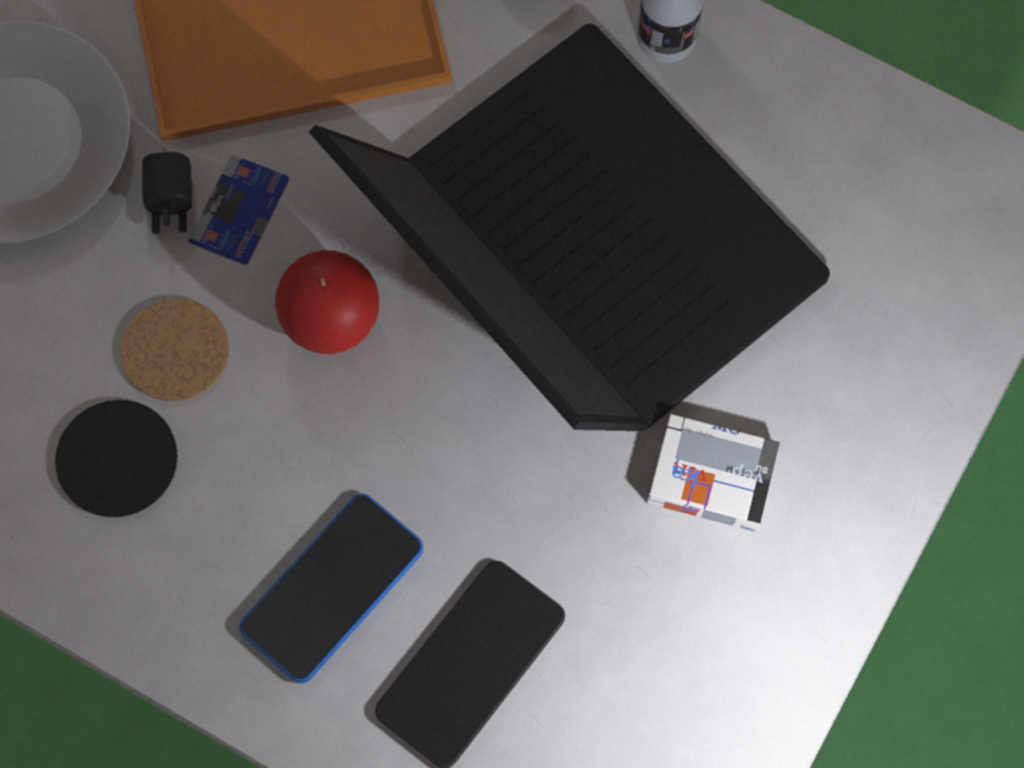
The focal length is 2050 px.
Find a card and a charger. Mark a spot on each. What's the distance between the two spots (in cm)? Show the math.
Card: at (239, 209), depth ≈ 168.8 cm
Charger: at (167, 187), depth ≈ 165.2 cm
Offset in the image plane ≈ 5.5 cm
Depth offset = 168.8 - 165.2 = 3.6 cm
Total distance = √(offset in the image plane² + depth offset²) = √(5.5² + 3.6²) = 6.6 cm
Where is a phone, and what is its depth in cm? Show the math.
Location: (470, 664)
Edges: (408, 743), (532, 584)
Size in pixels = √((532 - 408)² + (743 - 584)²) = 202 px
Physical size ≈ 15.4 cm
Depth = focal length · physical size / size in pixels = 2050 · 15.4 / 202 = 156.3 cm
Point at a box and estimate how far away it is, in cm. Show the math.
Location: (713, 473)
Edges: (659, 459), (768, 487)
Size in pixels = √((768 - 659)² + (487 - 459)²) = 113 px
Physical size ≈ 8.7 cm
Depth = focal length · physical size / size in pixels = 2050 · 8.7 / 113 = 157.8 cm
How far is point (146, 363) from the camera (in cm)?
164.1
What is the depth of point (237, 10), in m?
1.744
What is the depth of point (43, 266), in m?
1.672
